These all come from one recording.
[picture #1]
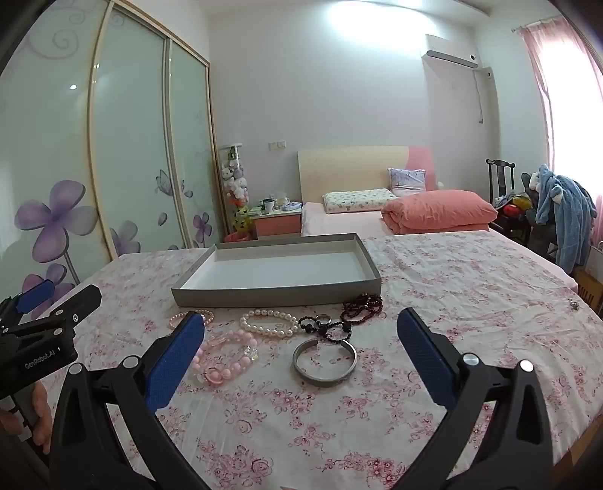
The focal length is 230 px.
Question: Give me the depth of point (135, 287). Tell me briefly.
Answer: Somewhere near 1.4 feet.

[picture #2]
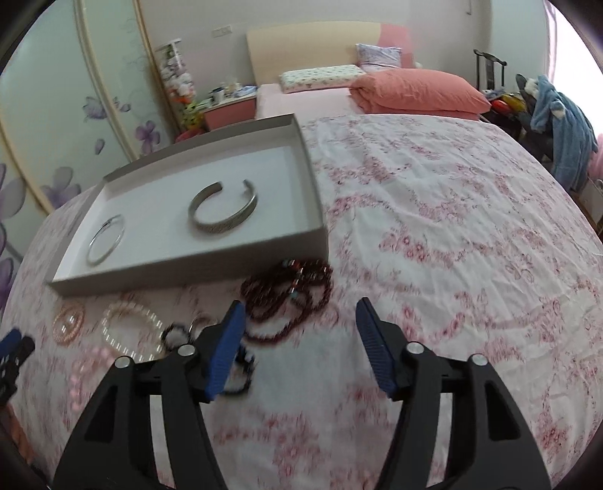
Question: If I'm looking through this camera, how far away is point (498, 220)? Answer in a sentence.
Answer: I'd say 0.5 feet.

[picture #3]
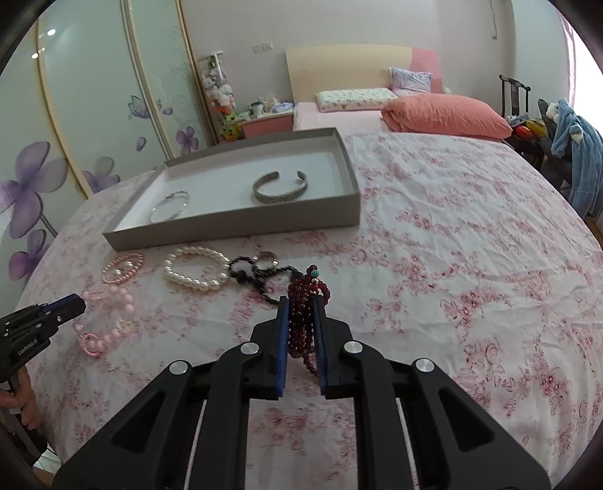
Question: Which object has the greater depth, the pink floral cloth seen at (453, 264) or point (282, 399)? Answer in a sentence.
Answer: The more distant is the pink floral cloth seen at (453, 264).

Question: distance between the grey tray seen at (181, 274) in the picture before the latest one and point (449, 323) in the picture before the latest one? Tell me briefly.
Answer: Somewhere around 0.6 feet.

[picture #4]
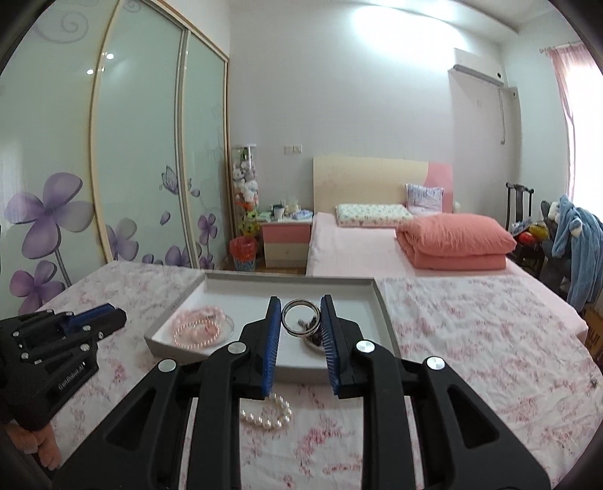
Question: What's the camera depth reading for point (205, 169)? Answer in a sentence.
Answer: That's 6.1 feet.

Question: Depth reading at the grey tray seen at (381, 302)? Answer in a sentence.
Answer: The grey tray seen at (381, 302) sits about 1.1 feet away.

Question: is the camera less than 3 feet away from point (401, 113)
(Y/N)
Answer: N

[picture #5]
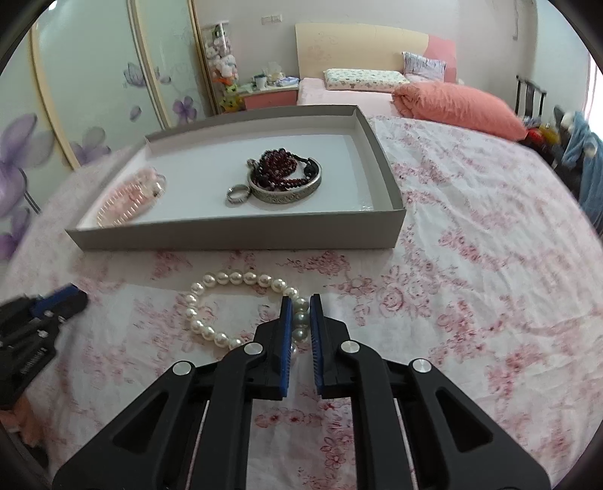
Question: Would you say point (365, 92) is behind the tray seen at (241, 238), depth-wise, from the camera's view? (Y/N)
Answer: Y

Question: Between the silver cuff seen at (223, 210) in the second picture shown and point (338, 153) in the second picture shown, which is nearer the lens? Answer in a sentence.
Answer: The silver cuff seen at (223, 210) in the second picture shown is in front.

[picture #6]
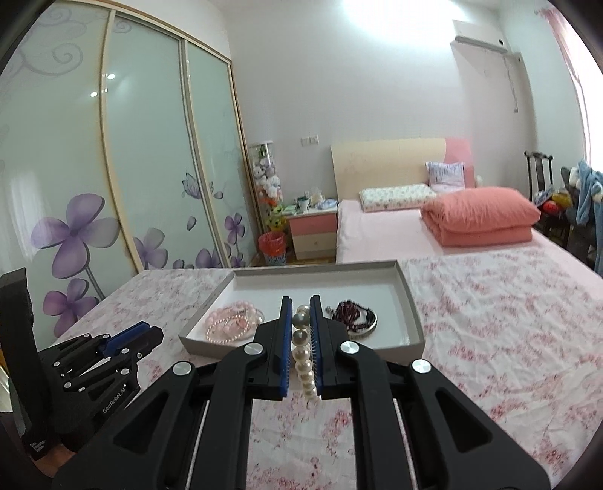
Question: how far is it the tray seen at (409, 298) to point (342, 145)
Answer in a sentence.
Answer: They're about 6.9 feet apart.

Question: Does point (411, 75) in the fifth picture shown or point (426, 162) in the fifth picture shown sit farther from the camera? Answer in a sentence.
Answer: Point (411, 75) in the fifth picture shown is the farther one.

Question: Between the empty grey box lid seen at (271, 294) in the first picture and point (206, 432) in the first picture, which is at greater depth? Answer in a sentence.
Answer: The empty grey box lid seen at (271, 294) in the first picture is further away.

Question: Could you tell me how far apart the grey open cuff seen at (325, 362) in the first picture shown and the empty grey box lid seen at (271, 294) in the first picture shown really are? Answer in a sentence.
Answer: That's roughly 0.4 feet.

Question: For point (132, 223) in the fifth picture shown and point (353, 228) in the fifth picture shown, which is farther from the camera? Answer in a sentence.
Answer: Point (132, 223) in the fifth picture shown lies farther out.

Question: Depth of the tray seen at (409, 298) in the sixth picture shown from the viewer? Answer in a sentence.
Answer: The depth is 1.0 feet.

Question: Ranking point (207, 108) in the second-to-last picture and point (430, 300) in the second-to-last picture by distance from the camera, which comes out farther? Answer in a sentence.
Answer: Point (207, 108) in the second-to-last picture is more distant.

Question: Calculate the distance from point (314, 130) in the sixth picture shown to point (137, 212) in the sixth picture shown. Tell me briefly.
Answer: Best guess: 5.9 feet.

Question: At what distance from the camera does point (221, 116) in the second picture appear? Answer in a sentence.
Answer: It's roughly 5.4 feet from the lens.

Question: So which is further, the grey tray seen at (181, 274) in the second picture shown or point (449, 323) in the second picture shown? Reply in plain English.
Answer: The grey tray seen at (181, 274) in the second picture shown, I'd say.

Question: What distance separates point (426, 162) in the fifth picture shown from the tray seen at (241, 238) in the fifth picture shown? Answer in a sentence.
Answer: I get 0.7 feet.

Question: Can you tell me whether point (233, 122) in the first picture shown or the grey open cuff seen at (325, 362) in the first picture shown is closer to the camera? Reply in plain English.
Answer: The grey open cuff seen at (325, 362) in the first picture shown, I think.

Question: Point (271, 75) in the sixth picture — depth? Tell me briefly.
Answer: Maybe 6.5 feet.

